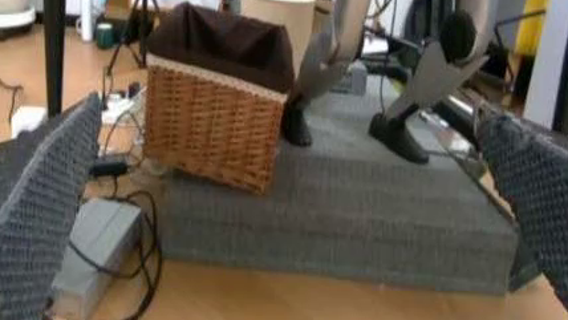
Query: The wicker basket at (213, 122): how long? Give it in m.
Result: 0.290m
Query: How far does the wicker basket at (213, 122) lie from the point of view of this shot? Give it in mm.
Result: 940mm
